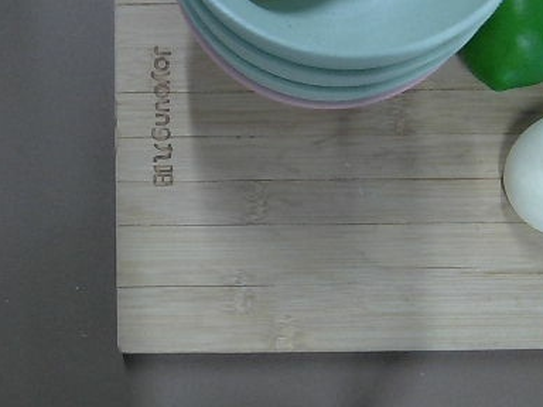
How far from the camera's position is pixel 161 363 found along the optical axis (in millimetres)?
337

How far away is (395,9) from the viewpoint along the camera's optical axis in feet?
0.895

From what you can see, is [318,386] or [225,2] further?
[318,386]

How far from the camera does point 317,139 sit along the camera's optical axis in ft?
1.090

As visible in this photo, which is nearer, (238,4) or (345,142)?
(238,4)

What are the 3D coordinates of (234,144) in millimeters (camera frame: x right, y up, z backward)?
(-19, 29, -330)

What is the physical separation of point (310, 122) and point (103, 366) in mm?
166

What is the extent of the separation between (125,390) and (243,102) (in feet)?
0.531

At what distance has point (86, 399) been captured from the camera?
1.096 feet

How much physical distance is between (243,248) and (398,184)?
0.083 meters

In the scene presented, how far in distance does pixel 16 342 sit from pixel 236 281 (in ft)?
0.401

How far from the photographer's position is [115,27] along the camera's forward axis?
33.0 cm

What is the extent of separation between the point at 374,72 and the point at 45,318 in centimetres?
21.2

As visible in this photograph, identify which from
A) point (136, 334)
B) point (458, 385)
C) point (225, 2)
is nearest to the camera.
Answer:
point (225, 2)

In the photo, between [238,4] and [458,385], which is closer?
[238,4]

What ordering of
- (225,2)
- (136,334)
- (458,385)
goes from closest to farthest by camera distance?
1. (225,2)
2. (136,334)
3. (458,385)

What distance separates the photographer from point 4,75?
1.118 ft

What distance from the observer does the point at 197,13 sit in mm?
252

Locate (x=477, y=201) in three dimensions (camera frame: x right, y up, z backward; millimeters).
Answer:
(103, 1, -336)

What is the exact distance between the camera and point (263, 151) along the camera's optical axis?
1.084 ft

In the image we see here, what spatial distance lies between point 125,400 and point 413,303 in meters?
0.157

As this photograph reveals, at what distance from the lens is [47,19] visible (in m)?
0.343

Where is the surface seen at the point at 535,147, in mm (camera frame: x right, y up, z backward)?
(123, 26, -316)
